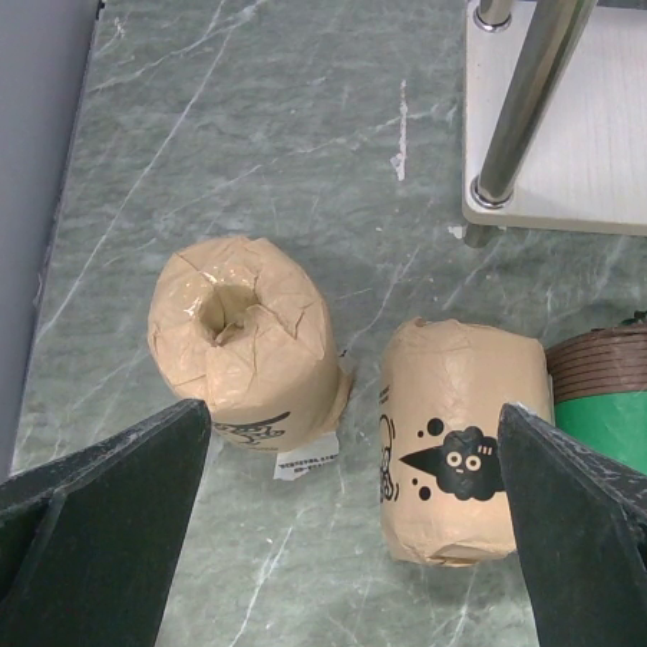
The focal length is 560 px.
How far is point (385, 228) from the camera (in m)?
0.458
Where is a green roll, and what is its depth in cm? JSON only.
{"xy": [641, 398], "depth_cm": 31.7}
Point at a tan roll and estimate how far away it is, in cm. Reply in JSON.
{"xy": [240, 322], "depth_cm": 32.5}
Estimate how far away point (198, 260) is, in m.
0.330
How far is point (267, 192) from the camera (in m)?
0.464
